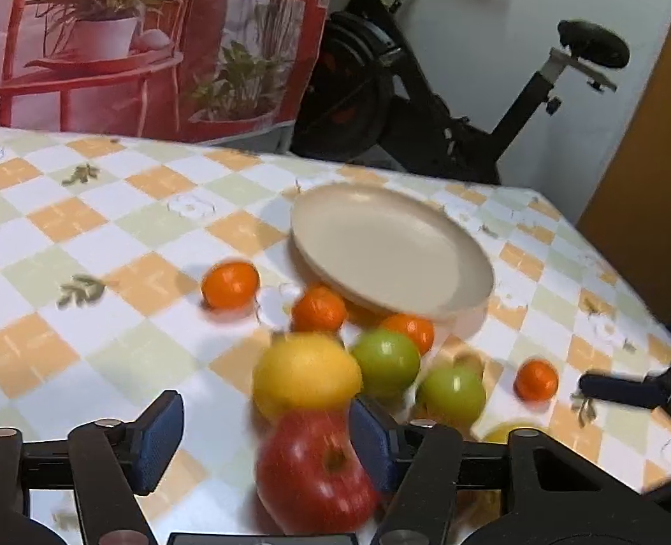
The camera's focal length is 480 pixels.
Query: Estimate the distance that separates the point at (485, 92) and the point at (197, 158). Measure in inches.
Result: Around 49.6 in.
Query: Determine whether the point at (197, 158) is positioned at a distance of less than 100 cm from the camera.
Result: Yes.
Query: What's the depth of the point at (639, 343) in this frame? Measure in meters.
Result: Around 0.478 m.
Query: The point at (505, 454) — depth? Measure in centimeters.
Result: Around 9.4 cm.
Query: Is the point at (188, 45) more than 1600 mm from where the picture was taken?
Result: No.
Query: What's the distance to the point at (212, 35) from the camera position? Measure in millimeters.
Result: Around 984 mm.
